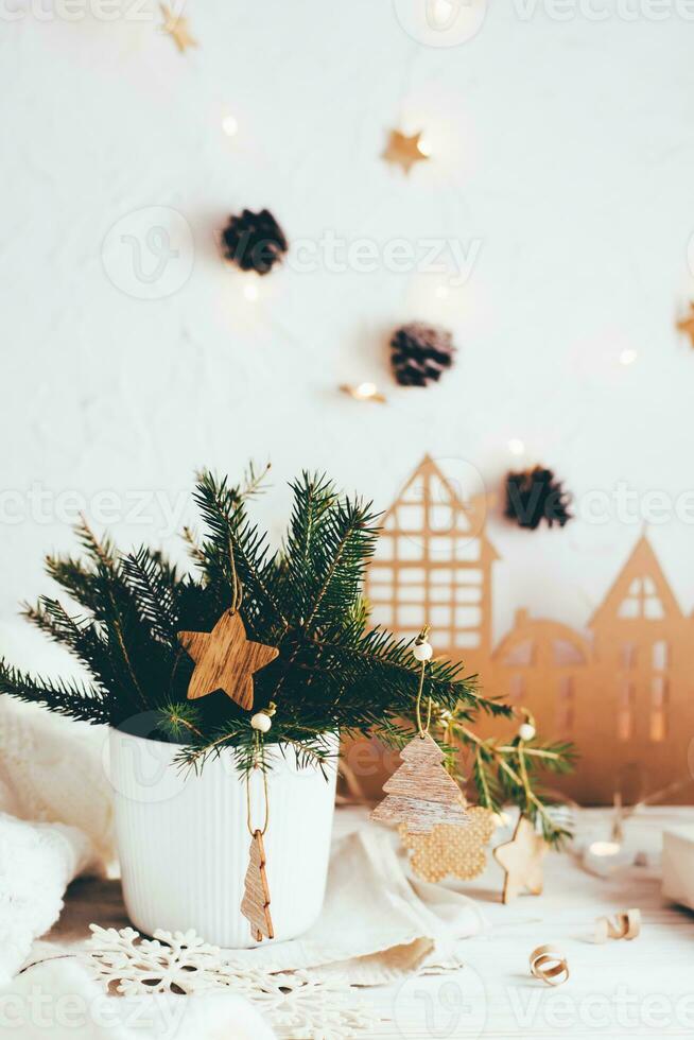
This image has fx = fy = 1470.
The wooden tag ornament seen at column 257, row 893 appears at a camera distance of 80.4 centimetres.
Of the pair the linen napkin and the small wooden house cutout seen at column 434, row 567, the one farther out is the small wooden house cutout.
Measured across, the white ribbed ceramic pot comes to 12.6 centimetres.
The estimated width of the small wooden house cutout seen at column 434, row 567 is 10.2 centimetres.
Going by longest dimension, the larger of the wooden tag ornament seen at column 257, row 893 and the hanging wooden ornament on string seen at column 422, row 790 is the hanging wooden ornament on string.
A string stretched from the wooden tag ornament seen at column 257, row 893 to the white ribbed ceramic pot seen at column 215, row 841 would measure 4.8 centimetres.
